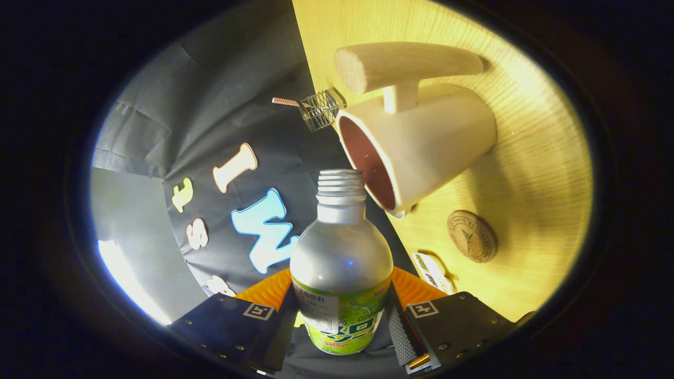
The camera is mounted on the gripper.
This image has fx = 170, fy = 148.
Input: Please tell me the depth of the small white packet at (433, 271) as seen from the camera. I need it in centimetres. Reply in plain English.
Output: The distance between the lens and the small white packet at (433, 271) is 32.6 cm.
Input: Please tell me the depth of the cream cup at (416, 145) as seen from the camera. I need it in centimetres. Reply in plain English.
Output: The distance between the lens and the cream cup at (416, 145) is 6.7 cm.
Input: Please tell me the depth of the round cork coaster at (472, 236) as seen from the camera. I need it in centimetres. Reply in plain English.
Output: The distance between the lens and the round cork coaster at (472, 236) is 15.6 cm.
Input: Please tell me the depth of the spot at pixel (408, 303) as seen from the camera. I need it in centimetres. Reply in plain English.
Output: The distance between the lens and the spot at pixel (408, 303) is 7.4 cm.
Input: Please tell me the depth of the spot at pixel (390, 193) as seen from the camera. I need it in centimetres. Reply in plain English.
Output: The distance between the lens and the spot at pixel (390, 193) is 11.3 cm.
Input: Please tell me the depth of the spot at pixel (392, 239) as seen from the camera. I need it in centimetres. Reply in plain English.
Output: The distance between the lens and the spot at pixel (392, 239) is 59.8 cm.
